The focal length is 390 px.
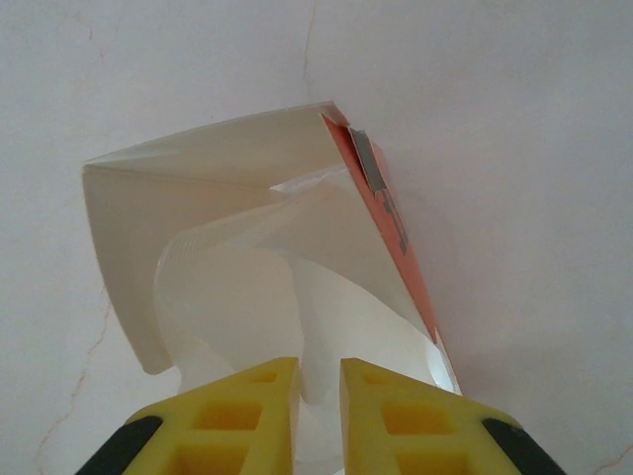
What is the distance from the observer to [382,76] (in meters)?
0.190

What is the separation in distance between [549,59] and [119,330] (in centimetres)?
25.9

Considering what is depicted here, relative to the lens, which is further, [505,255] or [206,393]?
[505,255]

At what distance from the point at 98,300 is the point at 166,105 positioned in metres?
0.113

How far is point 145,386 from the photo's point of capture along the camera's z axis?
213mm

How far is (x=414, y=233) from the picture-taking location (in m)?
0.192

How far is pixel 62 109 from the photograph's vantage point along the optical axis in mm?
211

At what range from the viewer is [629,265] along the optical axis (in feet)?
0.593

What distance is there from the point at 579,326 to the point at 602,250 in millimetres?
37

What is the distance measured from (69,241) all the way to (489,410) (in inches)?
8.84

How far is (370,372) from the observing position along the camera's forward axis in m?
0.082

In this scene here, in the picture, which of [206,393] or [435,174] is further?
[435,174]

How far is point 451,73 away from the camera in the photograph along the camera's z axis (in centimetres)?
18.6

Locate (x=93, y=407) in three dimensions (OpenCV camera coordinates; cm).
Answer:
(-12.5, 9.6, 21.8)

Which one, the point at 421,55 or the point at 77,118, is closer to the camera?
the point at 421,55

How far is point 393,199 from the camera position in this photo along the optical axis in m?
0.193

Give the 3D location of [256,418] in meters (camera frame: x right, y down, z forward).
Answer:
(-0.011, 0.033, 0.070)
